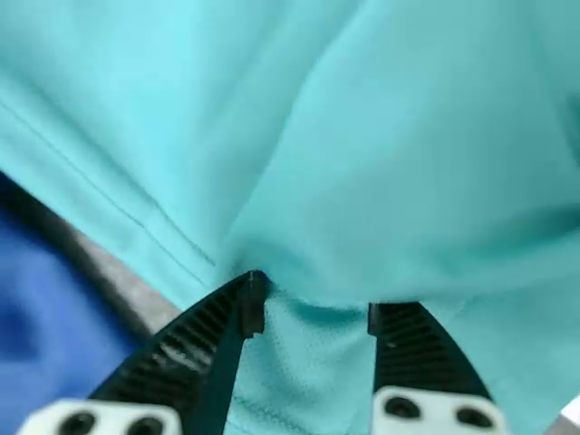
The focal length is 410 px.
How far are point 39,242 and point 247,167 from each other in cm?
6.8

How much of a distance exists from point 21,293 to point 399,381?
0.367 feet

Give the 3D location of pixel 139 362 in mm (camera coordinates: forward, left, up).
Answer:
(91, 31, -32)

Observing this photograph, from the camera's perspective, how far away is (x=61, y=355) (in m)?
0.135

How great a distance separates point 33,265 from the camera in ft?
0.409

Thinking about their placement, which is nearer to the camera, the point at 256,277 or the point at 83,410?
the point at 83,410

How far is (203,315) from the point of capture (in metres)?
0.106

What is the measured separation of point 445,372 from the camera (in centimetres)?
8.6

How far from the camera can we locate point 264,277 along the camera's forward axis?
4.91 inches

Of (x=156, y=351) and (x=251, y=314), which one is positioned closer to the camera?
(x=156, y=351)

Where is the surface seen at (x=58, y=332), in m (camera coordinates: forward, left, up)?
(0.132, 0.070, -0.037)

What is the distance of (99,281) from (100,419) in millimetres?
68

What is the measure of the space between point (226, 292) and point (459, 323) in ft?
0.228

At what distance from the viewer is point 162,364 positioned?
9.0 centimetres

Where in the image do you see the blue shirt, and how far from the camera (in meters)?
[46,335], 0.132 meters

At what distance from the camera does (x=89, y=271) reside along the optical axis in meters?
0.133

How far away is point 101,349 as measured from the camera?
0.134 metres

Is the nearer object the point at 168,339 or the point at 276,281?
the point at 168,339
